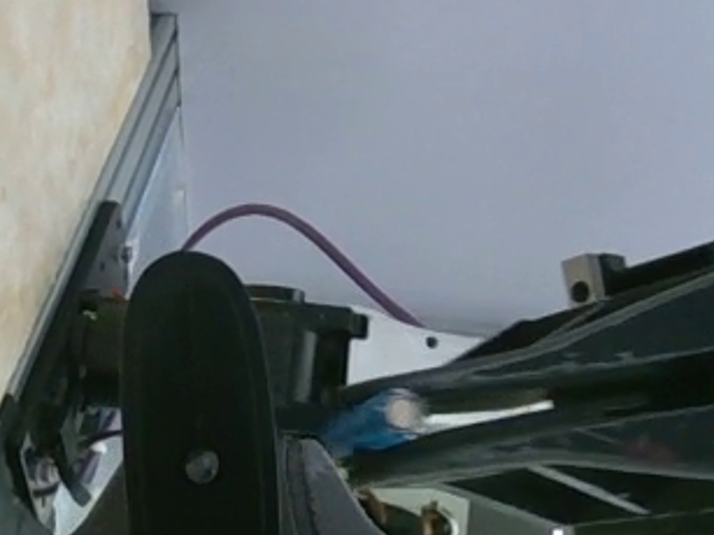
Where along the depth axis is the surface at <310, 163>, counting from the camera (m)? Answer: Maybe 0.841 m.
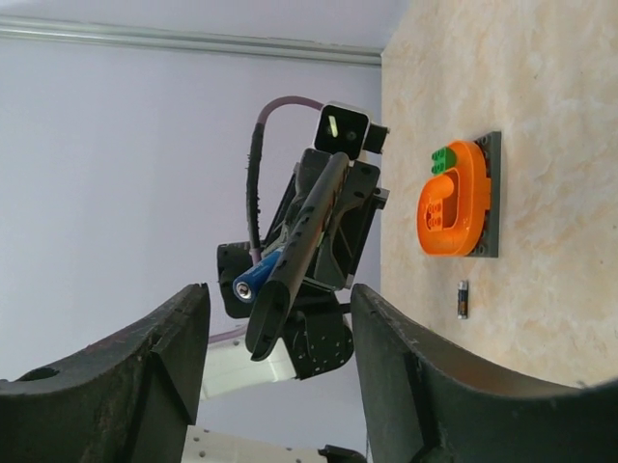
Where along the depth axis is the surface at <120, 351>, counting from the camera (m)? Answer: Maybe 0.083 m.
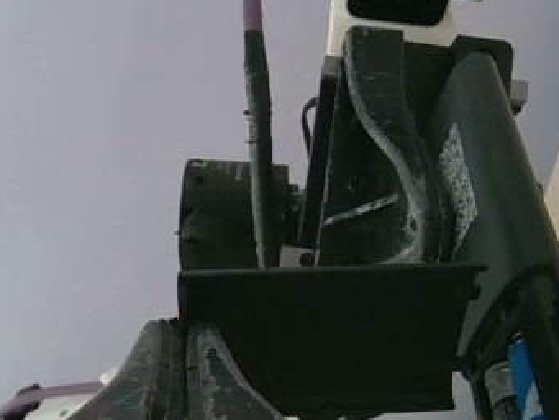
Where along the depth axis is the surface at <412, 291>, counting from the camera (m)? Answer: Maybe 0.146 m.
